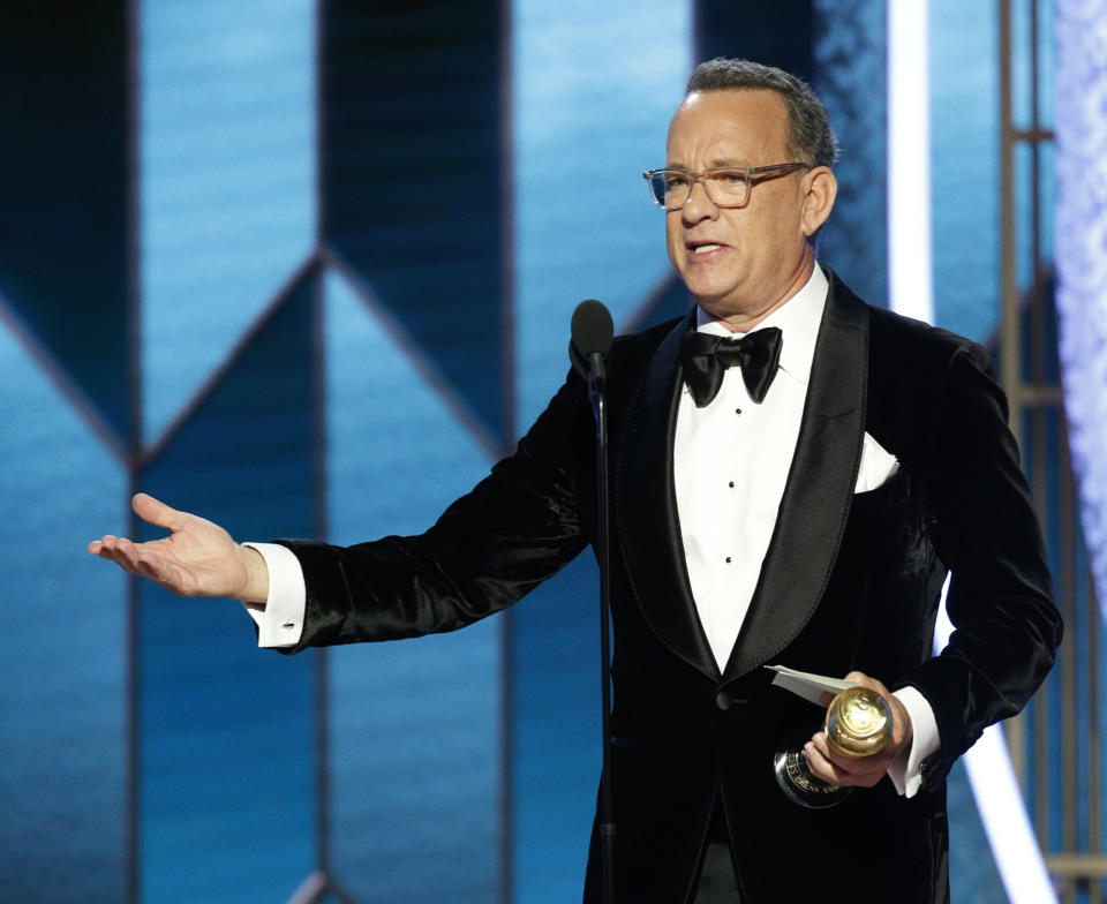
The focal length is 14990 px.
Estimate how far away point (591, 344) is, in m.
13.76
